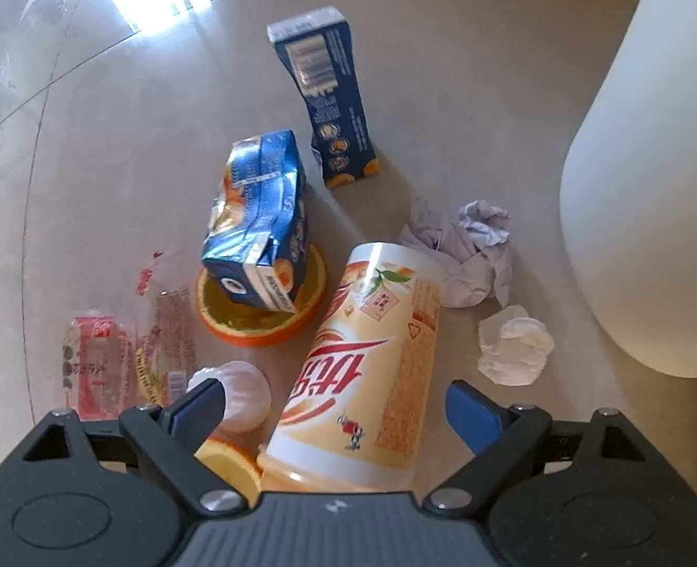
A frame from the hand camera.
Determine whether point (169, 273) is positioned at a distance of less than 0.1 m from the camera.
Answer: No
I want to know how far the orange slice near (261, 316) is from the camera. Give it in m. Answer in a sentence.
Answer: Judging by eye, the orange slice near (261, 316) is 0.240 m from the camera.
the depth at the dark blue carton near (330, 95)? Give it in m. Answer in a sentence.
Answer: The dark blue carton near (330, 95) appears at a camera distance of 0.223 m.
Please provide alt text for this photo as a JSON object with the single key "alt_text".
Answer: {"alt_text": "A gripper above a floor scattered with blue drink cartons, a printed cup, orange peel, crumpled tissue and clear plastic wrappers."}
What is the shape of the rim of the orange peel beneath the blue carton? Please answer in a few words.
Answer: Round, like a ring
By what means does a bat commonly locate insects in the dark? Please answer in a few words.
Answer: By echolocation
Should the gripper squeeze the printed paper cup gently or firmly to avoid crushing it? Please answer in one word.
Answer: Gently
